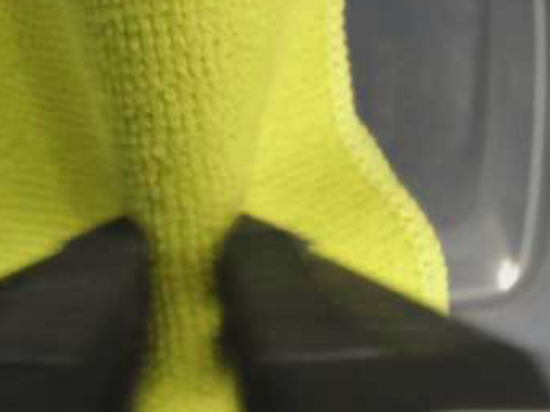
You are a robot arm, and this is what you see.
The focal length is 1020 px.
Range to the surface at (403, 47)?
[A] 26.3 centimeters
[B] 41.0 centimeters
[A] 26.3 centimeters
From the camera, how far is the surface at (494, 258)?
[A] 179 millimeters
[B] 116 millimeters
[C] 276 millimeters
[C] 276 millimeters
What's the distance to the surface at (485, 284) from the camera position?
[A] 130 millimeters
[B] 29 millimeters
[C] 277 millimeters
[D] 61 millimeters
[C] 277 millimeters
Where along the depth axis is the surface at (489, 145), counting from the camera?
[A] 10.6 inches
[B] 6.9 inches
[A] 10.6 inches
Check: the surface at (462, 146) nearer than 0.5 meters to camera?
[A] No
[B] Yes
[B] Yes
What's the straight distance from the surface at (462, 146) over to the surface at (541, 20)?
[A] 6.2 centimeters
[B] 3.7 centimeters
[B] 3.7 centimeters
